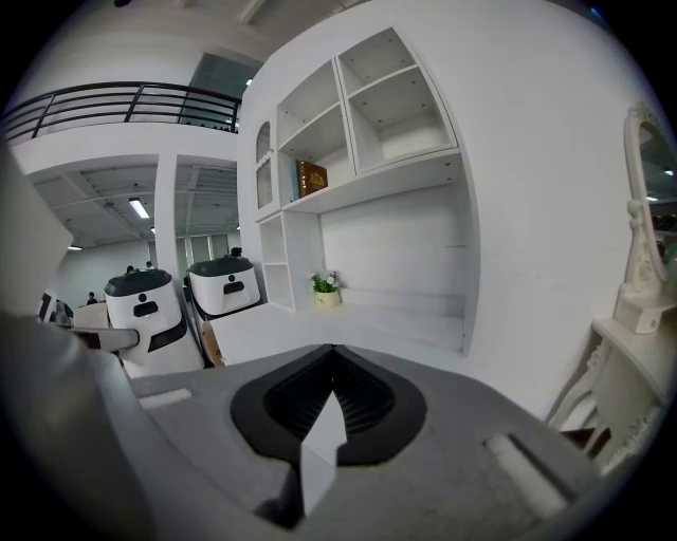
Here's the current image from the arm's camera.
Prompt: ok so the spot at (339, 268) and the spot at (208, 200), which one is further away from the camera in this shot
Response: spot at (208, 200)

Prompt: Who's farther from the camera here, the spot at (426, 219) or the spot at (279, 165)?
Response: spot at (279, 165)

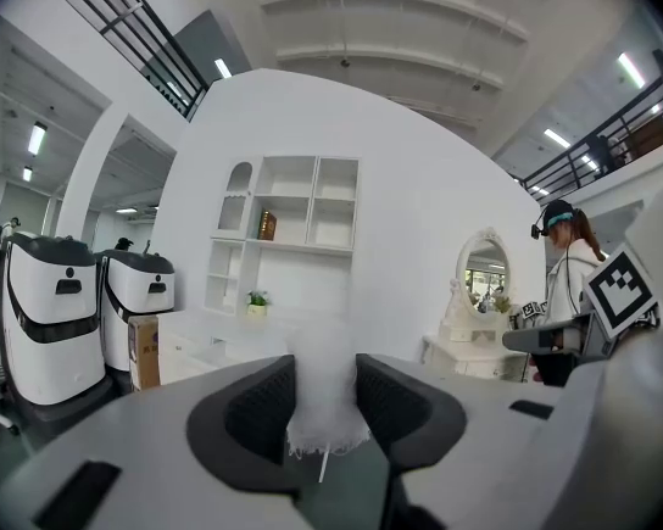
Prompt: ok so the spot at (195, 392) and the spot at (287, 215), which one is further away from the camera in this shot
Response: spot at (287, 215)

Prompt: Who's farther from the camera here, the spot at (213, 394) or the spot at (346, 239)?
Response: spot at (346, 239)

